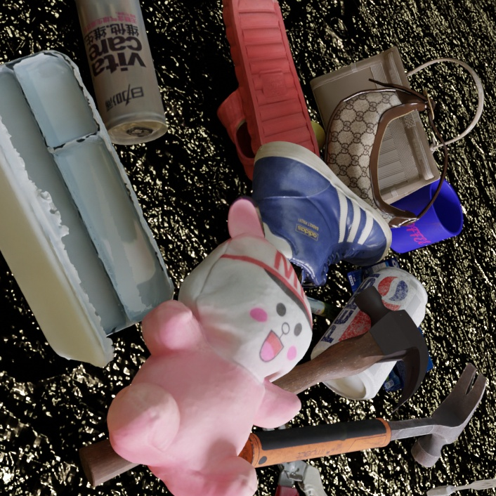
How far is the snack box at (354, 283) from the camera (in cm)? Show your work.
Edge pixels: (363, 267), (403, 386)
True span across the view ≈ 15.4 cm
Span in pixels = √((403 − 363)² + (386 − 267)²) = 126 px
Focal length ≈ 640 px
Distance from the camera = focal length × true span / span in pixels = 640 × 15.4 / 126 = 78.2 cm
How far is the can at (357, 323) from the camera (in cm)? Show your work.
Edge pixels: (413, 276), (331, 390)
True span across the view ≈ 15.0 cm
Span in pixels = √((413 − 331)² + (390 − 276)²) = 140 px
Distance from the camera = focal length × true span / span in pixels = 640 × 15.0 / 140 = 68.6 cm
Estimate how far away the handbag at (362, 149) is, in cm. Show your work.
Edge pixels: (391, 84), (391, 227)
True span across the view ≈ 16.3 cm
Span in pixels = 227 − 84 = 143 px
Distance from the camera = focal length × true span / span in pixels = 640 × 16.3 / 143 = 73.0 cm
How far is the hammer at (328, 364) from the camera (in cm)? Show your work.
Edge pixels: (95, 485), (406, 311)
True span across the view ≈ 30.0 cm
Span in pixels = √((406 − 95)² + (485 − 311)²) = 356 px
Distance from the camera = focal length × true span / span in pixels = 640 × 30.0 / 356 = 53.9 cm
